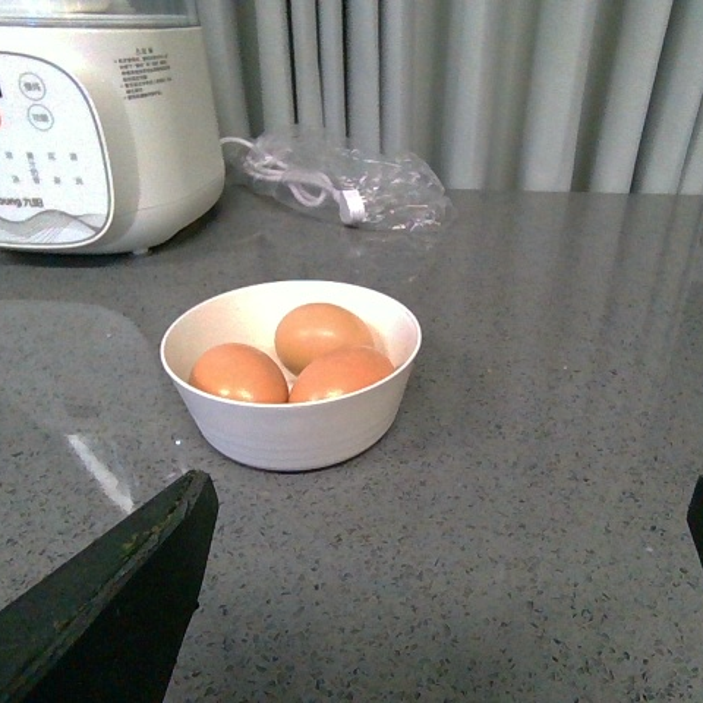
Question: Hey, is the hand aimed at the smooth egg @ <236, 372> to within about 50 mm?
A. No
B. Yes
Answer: A.

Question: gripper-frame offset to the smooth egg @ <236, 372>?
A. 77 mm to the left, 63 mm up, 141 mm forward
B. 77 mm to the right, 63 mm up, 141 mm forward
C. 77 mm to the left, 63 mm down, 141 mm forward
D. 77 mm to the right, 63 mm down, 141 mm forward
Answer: C.

